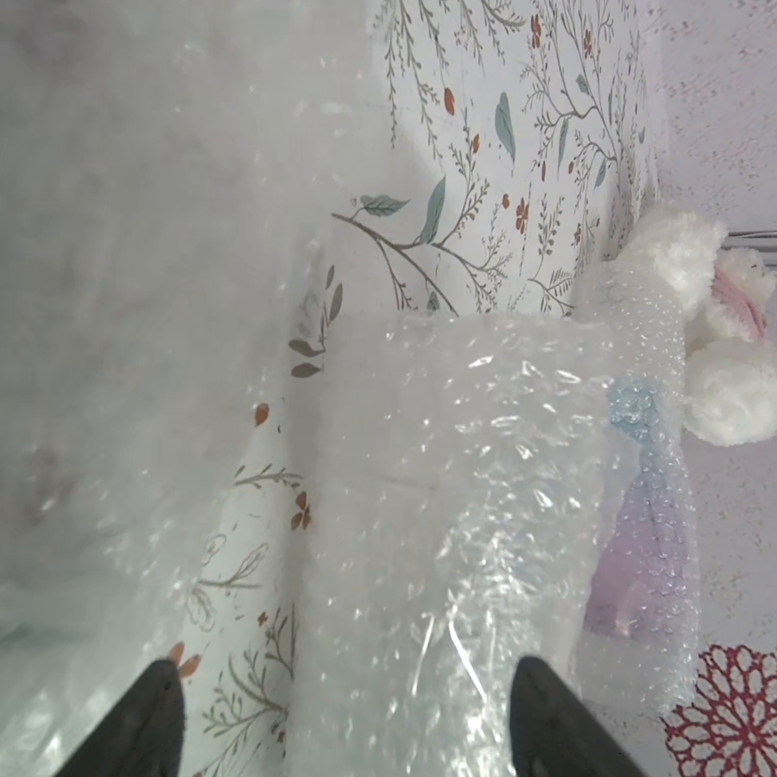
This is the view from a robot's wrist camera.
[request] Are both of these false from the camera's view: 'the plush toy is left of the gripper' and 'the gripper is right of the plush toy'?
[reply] yes
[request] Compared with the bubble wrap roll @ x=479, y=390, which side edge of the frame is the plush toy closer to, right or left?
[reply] right
